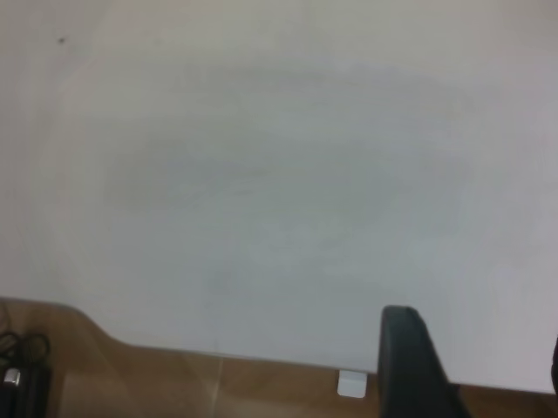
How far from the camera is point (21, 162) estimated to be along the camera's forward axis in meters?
0.463

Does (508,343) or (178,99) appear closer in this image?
(508,343)

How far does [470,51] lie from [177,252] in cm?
31.8

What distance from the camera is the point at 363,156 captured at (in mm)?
457

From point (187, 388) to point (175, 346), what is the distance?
0.991m

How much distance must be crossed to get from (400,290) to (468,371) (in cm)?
7.6

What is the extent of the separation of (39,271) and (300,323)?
0.702 ft

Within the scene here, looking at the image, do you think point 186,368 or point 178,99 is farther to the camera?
point 186,368

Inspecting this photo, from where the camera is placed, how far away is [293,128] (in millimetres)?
467

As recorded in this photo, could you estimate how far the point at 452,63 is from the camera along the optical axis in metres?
0.483

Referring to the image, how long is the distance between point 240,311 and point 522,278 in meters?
0.223

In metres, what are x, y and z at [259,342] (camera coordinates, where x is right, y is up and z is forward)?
(-0.011, -0.100, 0.409)

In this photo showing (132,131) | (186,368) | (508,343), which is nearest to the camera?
(508,343)

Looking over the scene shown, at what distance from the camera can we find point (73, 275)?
16.92 inches

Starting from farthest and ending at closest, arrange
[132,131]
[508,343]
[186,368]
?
[186,368] > [132,131] > [508,343]

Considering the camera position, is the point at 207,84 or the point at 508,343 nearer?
the point at 508,343

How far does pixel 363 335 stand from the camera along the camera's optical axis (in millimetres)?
409

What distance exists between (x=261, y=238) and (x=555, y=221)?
0.786 feet

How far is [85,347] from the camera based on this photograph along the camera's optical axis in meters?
1.375

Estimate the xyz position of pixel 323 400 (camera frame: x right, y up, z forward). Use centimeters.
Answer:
(12.2, -45.9, 130.8)

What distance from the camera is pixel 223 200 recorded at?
1.467 ft

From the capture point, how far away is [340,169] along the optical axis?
0.454 metres

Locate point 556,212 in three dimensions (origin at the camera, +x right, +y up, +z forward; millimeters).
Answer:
(230, 1, 437)
